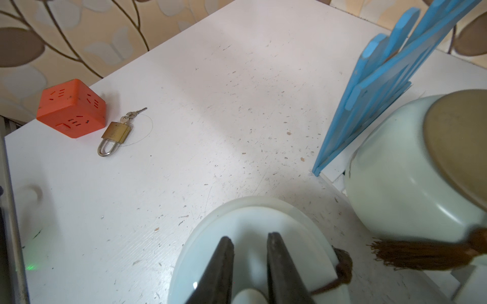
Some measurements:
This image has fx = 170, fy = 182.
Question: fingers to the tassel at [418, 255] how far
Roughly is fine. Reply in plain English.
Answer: From the end effector fingertips to the tassel at [418, 255] it is 13 cm.

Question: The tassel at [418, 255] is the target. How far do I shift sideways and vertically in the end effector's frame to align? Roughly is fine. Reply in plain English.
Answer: The in-plane displacement from the gripper axis to the tassel at [418, 255] amounts to 13 cm right and 4 cm down.

